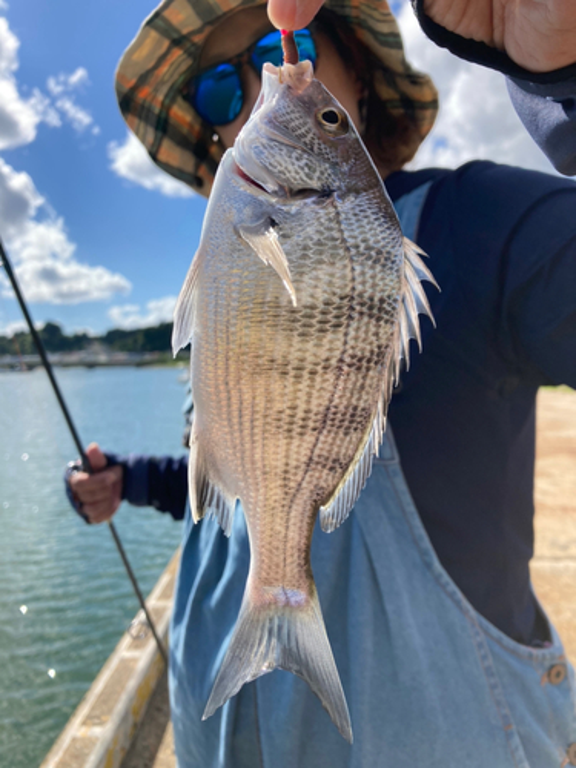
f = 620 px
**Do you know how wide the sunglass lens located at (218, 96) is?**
Around 2.0 inches.

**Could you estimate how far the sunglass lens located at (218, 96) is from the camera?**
Around 21.0 inches.

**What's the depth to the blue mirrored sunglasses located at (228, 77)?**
Around 20.8 inches.

